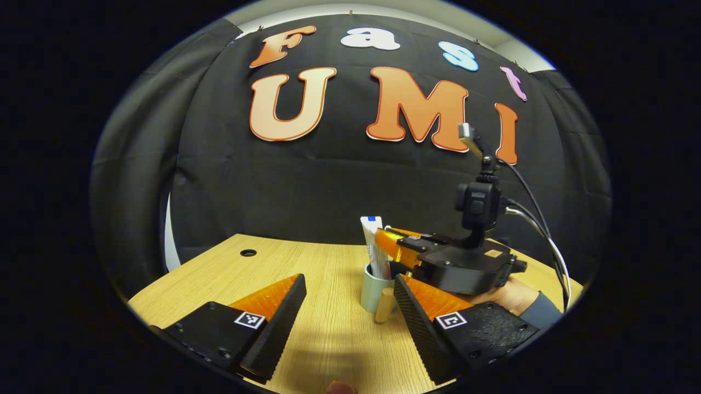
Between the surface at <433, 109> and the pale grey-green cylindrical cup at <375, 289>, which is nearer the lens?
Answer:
pale grey-green cylindrical cup at <375, 289>
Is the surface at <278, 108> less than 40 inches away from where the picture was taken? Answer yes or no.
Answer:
yes
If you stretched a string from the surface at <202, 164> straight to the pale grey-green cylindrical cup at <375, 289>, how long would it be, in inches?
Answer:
30.8
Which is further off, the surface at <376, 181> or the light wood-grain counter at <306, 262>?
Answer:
surface at <376, 181>
